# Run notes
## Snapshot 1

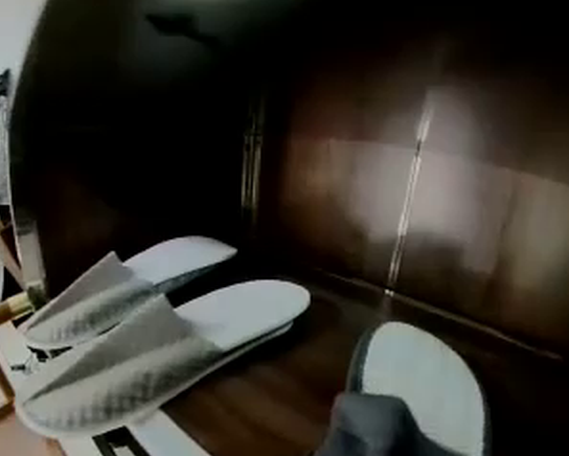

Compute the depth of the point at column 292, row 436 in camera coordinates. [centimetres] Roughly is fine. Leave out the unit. 16
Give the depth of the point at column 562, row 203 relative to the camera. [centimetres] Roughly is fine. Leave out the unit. 28
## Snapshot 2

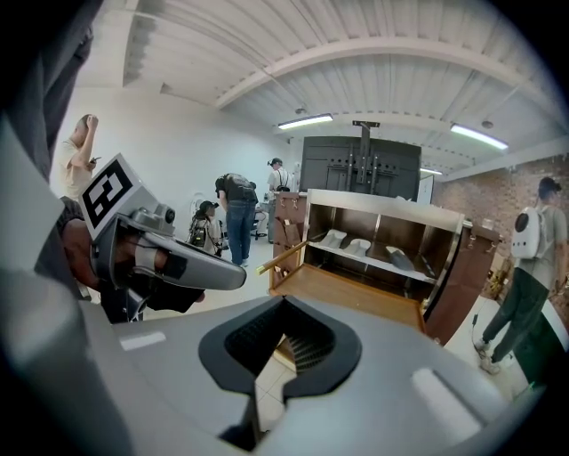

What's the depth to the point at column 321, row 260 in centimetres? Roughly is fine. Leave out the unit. 118
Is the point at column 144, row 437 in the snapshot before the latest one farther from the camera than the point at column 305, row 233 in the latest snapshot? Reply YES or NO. NO.
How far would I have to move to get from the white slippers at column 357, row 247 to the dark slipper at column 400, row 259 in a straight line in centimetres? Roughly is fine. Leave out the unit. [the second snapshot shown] 23
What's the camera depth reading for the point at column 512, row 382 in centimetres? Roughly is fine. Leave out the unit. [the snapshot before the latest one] 20
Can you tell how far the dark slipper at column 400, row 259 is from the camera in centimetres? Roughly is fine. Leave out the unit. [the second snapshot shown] 52
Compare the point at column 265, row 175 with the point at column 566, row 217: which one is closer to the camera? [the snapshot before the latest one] point at column 566, row 217
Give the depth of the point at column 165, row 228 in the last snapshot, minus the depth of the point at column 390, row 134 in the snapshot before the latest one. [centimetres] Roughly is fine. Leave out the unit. -33
